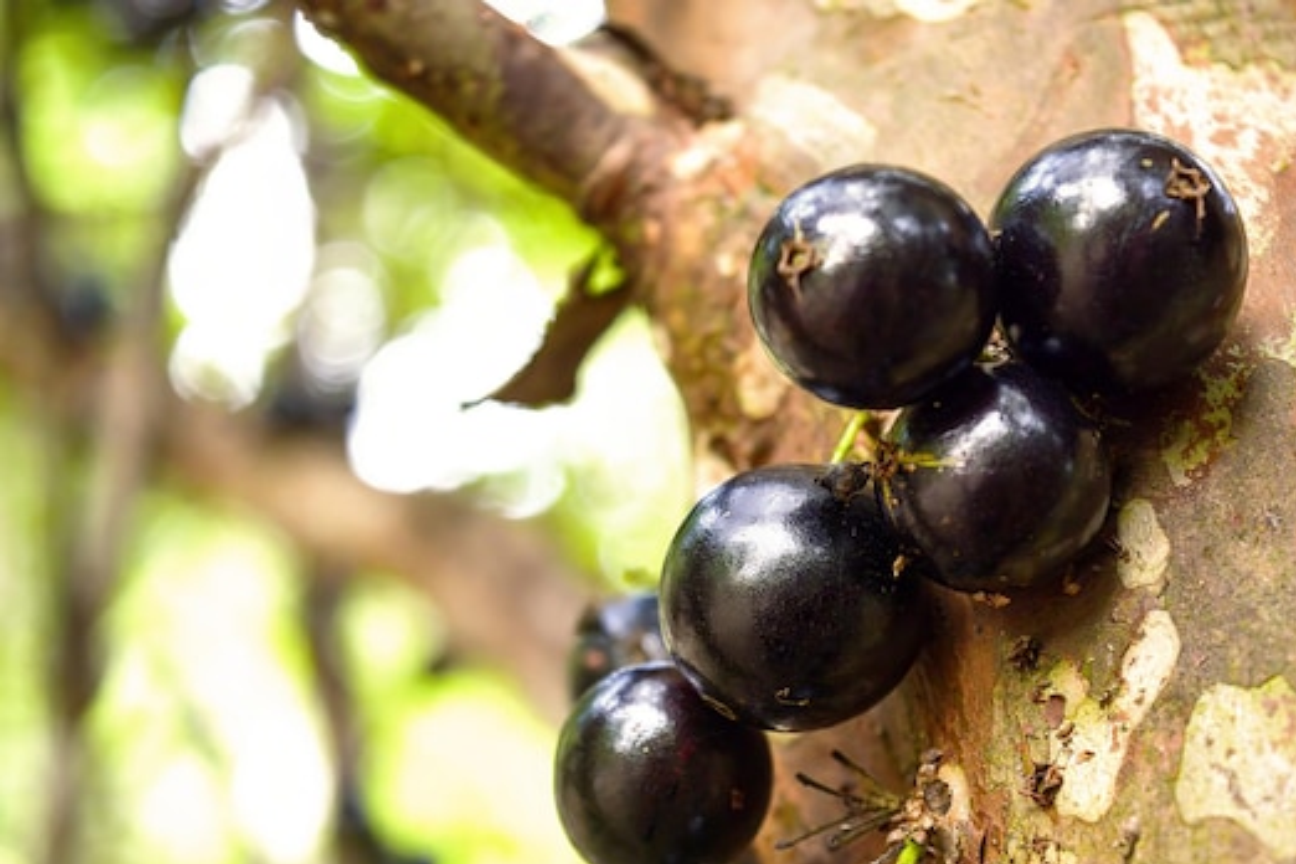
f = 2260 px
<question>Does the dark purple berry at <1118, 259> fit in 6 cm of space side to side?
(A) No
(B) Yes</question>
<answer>B</answer>
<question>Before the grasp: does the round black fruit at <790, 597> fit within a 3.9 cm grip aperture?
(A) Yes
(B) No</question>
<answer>A</answer>
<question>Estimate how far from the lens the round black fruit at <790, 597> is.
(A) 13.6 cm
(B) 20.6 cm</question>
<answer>B</answer>
